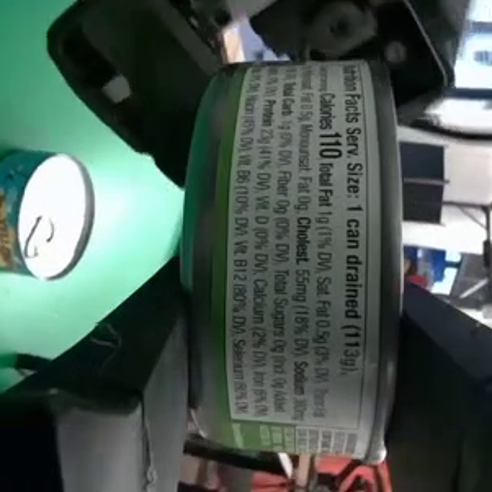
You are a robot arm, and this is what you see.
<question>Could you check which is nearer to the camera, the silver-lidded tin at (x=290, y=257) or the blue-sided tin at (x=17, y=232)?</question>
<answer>The silver-lidded tin</answer>
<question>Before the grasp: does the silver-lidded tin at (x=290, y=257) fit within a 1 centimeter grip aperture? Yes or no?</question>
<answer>No</answer>
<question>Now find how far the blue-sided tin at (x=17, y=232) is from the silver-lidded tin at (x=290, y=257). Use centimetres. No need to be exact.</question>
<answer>27 centimeters</answer>
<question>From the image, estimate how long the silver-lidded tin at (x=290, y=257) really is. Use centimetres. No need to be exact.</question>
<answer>7 centimeters</answer>
